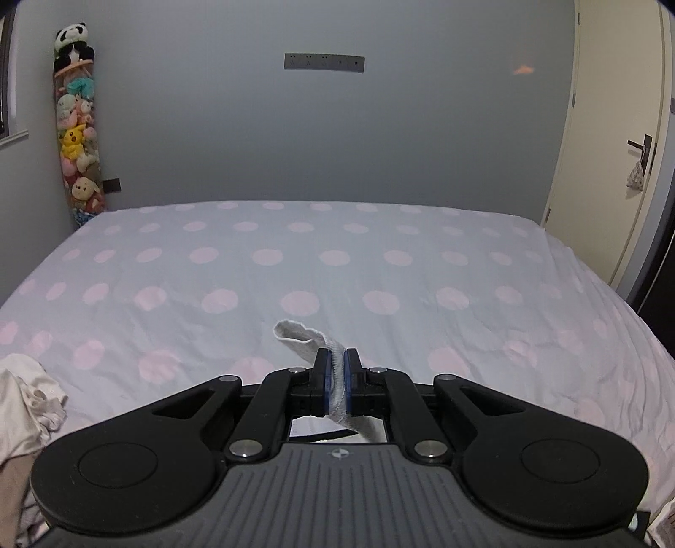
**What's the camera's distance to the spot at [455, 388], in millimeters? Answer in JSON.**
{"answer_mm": 90}

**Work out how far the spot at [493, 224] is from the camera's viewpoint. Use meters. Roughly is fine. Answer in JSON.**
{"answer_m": 0.98}

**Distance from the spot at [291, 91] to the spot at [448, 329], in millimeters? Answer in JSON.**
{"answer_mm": 1433}

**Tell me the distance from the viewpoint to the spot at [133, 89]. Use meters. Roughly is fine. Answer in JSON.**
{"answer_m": 1.19}

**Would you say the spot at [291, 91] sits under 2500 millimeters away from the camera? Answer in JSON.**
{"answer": true}

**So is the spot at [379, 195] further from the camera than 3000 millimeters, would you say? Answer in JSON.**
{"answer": false}

